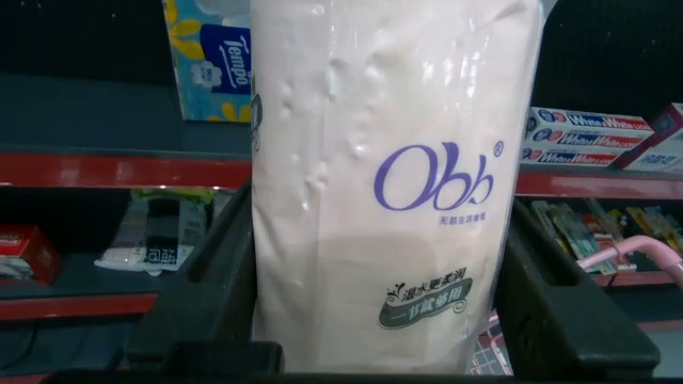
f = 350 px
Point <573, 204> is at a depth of 111 cm.
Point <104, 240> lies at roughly 76 cm from the camera.
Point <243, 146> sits 46 cm from the camera.
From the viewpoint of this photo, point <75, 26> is 43 cm away.
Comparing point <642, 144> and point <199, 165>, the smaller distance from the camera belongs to point <199, 165>.
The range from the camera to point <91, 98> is 46 cm.
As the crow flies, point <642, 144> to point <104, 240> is 104 cm.
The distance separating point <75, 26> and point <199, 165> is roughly 23 cm.
